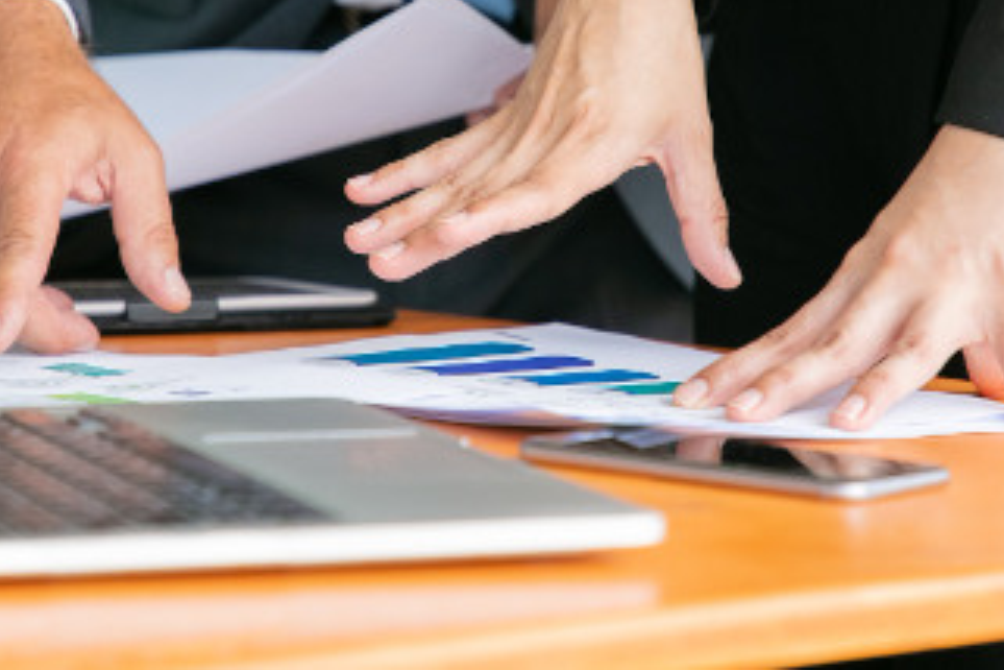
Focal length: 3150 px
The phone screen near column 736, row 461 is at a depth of 1024 mm.
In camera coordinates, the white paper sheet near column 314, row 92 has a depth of 1433 mm.
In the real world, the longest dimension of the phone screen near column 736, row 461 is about 136 mm.
